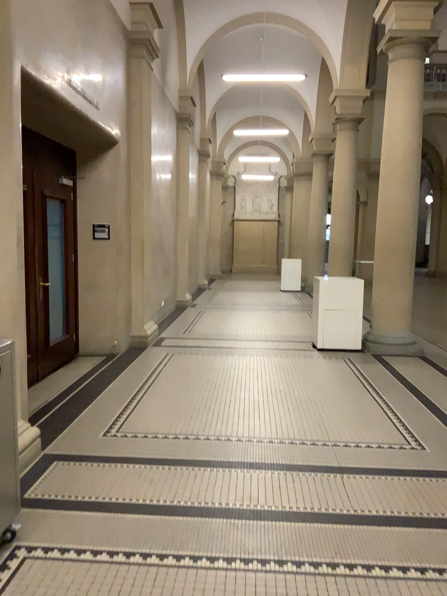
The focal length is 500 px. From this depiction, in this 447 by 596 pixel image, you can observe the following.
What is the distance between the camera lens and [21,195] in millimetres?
3254

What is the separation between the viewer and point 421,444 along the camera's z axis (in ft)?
12.2

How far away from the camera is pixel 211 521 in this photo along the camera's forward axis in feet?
8.55

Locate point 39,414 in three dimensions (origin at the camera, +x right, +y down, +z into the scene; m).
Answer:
(-1.57, 1.00, 4.21)

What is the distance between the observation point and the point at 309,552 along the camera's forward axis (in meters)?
2.39

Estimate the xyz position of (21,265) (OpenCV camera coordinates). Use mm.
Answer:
(-1357, -206, 3305)

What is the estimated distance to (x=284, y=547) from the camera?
7.92ft

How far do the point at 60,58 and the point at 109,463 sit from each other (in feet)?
11.1

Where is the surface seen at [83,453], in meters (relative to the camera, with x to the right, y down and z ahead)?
(-0.97, 1.09, 3.42)

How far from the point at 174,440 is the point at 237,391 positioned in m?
1.32

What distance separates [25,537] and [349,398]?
317cm

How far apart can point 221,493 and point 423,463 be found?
4.99 feet

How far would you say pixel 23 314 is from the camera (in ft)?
11.1

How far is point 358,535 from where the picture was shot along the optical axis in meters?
2.44

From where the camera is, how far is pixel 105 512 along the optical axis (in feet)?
8.78

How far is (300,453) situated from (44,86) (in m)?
3.50

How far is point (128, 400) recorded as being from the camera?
4.61m
